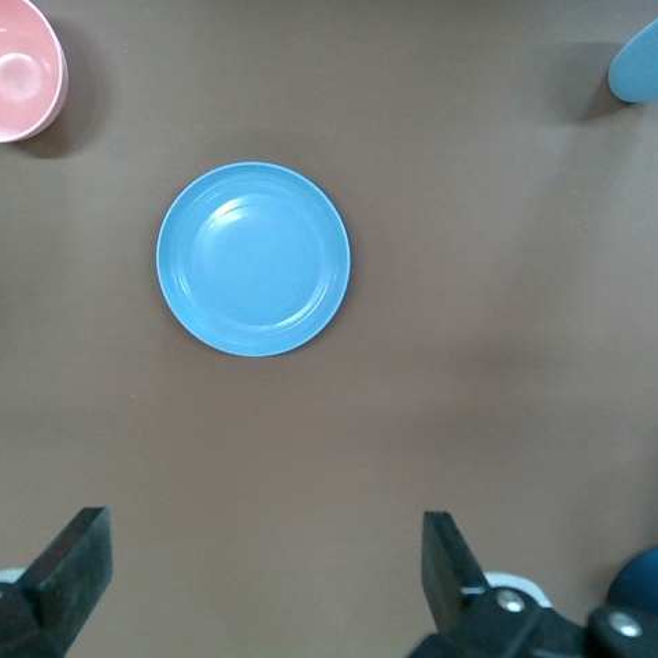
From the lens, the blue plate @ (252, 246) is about 0.56 m away.
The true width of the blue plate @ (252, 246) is 0.20 m.
